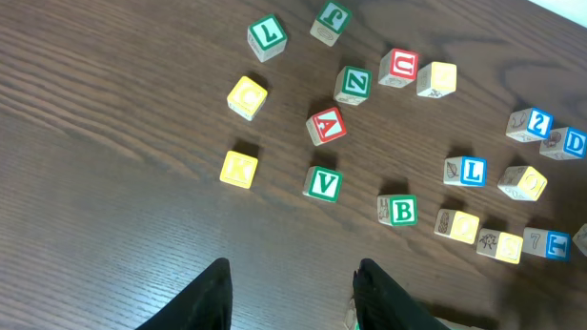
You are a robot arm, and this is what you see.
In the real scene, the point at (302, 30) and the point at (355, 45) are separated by 0.064 m, point to point.
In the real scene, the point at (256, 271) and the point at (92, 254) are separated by 0.162 m, point to point.
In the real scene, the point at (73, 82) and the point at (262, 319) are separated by 0.309 m, point to point.
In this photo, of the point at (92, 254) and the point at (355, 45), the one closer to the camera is the point at (92, 254).
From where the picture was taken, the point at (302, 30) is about 0.347 m away.
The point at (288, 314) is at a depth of 0.326 m.
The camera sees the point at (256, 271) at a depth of 0.323 m.
